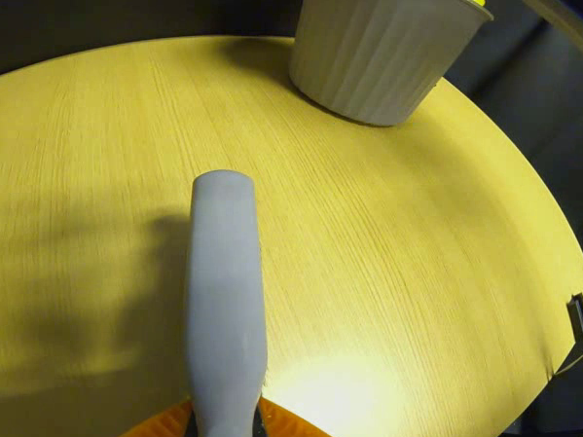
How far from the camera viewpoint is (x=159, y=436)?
0.081 meters

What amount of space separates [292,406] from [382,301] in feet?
0.385

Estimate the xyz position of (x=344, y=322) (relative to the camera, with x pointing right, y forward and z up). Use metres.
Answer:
(0.043, 0.223, -0.087)

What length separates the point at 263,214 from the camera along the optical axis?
0.836 feet

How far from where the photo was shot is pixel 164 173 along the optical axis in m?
0.252

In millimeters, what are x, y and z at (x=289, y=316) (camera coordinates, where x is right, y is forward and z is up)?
(0, 214, -80)

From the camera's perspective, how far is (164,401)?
15.6 centimetres

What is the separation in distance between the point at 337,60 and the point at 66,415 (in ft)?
1.432

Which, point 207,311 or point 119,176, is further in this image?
point 119,176

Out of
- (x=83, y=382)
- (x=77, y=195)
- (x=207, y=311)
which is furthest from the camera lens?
(x=77, y=195)

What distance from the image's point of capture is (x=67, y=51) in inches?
12.93

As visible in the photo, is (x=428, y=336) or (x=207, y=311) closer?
(x=207, y=311)

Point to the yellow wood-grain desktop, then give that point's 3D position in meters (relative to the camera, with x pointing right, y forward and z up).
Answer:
(429, 294), at (0.129, 0.258, -0.072)

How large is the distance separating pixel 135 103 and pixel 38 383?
0.324 m

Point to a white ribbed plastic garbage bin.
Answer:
[377,36]

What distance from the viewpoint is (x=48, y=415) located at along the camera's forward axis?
0.397 ft

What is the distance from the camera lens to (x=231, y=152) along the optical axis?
28.4 centimetres

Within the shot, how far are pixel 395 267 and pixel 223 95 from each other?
0.901 feet

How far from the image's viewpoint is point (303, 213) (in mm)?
266
